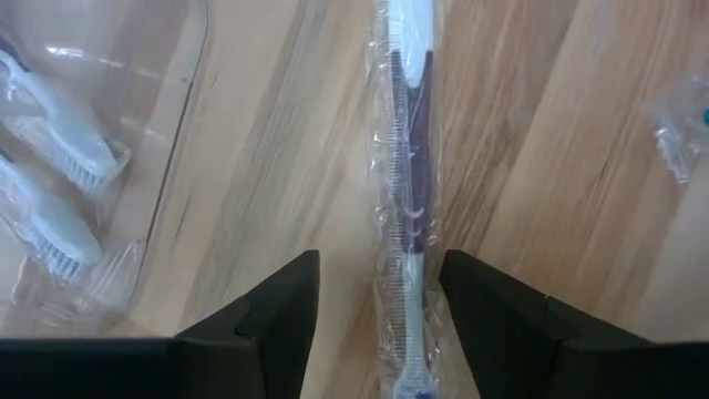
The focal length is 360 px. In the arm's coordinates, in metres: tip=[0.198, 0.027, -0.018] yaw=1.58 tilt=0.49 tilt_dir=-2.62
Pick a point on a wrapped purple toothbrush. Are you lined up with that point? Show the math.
Wrapped purple toothbrush: pixel (407, 211)
Where the gripper would land: (390, 265)
Offset right in the image ≈ 0.007 m
Offset up in the image ≈ 0.016 m
Image right, in the arm's axes = (cos(yaw), sin(yaw)) = (cos(1.58), sin(1.58)) = (-0.009, 1.000)
Image up, in the arm's axes = (-sin(yaw), cos(yaw)) = (-1.000, -0.009)
Move = offset right * image right + offset up * image up = 0.007 * (-0.009, 1.000) + 0.016 * (-1.000, -0.009) = (-0.016, 0.007) m
Target = tip + move = (0.198, 0.027) + (-0.016, 0.007) = (0.182, 0.034) m
Distance to move = sqrt((-0.016)^2 + 0.007^2) = 0.017 m
Lined up (within 0.02 m)? 0.017 < 0.02, so yes
